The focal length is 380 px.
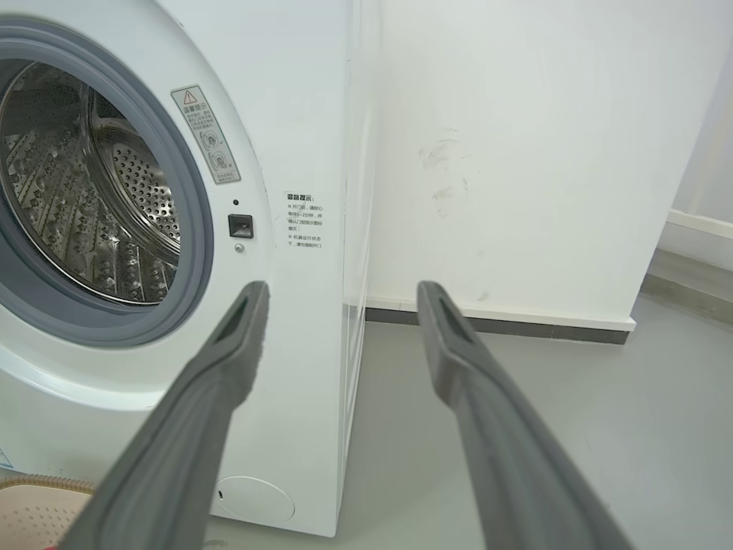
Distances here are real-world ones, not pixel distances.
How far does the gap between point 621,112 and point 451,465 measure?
77.1 centimetres

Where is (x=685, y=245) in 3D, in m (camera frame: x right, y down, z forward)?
(1.164, -0.108, 1.434)

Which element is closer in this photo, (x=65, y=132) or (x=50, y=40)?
(x=50, y=40)

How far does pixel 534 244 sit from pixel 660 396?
1.420ft

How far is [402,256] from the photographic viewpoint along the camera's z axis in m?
0.99

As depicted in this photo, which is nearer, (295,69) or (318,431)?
(295,69)

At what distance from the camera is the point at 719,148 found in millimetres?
1268

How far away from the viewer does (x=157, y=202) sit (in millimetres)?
758

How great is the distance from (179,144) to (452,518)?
2.121ft

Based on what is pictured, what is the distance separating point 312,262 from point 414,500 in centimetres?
49.2

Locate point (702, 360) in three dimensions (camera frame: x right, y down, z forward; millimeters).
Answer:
(854, 219, 996)

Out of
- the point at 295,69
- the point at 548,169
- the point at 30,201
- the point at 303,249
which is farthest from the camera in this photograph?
the point at 548,169

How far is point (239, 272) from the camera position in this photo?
0.37 metres

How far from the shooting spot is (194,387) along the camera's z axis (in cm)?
7.5

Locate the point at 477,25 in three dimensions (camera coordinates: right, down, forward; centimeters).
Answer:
(21.6, -48.8, 74.1)

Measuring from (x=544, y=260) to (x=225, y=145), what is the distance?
2.779 feet

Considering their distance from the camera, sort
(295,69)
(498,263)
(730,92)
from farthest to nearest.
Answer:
(730,92) → (498,263) → (295,69)

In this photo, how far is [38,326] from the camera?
43.0 centimetres

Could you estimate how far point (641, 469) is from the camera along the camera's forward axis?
2.302ft

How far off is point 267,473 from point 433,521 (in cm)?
28.8

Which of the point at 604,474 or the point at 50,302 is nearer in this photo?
the point at 50,302

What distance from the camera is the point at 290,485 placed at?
1.608ft

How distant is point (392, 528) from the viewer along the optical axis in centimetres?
58.1
